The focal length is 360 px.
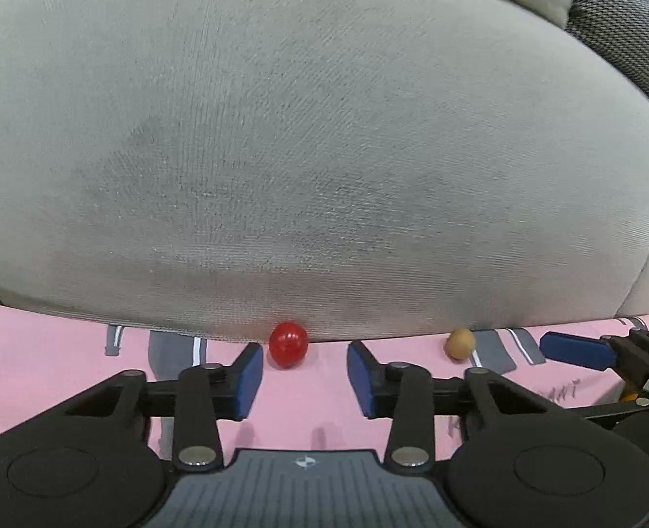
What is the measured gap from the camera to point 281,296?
237 millimetres

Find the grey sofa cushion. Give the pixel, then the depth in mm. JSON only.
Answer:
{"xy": [294, 144], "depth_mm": 192}

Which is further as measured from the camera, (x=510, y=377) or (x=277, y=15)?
(x=510, y=377)

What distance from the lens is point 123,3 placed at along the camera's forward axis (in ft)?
0.457

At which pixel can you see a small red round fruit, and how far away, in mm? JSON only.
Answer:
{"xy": [287, 344], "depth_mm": 234}

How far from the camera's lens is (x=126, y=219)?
0.191 m

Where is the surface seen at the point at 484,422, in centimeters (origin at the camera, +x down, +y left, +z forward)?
(3.4, -3.5, 6.7)

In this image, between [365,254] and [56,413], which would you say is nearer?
[56,413]

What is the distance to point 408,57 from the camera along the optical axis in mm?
183

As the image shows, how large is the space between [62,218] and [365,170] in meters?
0.190

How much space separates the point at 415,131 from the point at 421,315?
0.138m

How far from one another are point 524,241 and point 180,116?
0.849ft

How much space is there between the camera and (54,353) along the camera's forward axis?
18.2 cm

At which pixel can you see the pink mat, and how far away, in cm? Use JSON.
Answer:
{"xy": [36, 357], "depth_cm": 17.4}

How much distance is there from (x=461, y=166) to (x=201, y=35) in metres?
0.175

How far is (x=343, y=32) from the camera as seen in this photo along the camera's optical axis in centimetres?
17.2

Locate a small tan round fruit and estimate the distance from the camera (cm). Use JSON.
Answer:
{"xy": [459, 343], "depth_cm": 26.8}

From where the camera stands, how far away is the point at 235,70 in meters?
0.169

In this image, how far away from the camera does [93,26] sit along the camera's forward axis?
0.139 m

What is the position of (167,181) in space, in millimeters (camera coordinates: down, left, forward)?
(-46, 88, 186)
